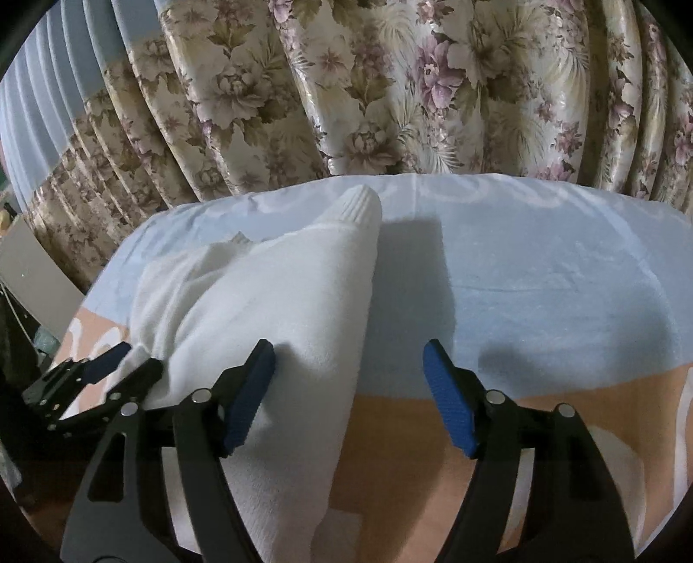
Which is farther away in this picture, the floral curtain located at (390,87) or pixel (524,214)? the floral curtain located at (390,87)
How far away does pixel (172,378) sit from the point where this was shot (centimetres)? 13.7 centimetres
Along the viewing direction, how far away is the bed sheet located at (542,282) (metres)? 0.157 metres
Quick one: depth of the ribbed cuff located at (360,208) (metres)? 0.192 metres
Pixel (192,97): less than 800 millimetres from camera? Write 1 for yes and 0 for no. 1
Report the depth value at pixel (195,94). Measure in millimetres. 350 millimetres
